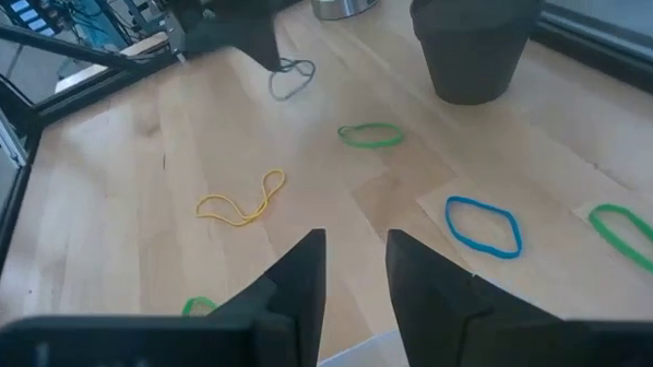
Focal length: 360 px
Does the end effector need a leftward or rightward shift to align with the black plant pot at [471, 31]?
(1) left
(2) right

(2) right

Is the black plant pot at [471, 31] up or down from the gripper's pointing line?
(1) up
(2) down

(1) up

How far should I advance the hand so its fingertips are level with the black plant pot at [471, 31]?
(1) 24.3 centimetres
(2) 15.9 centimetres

(1) 24.3 centimetres

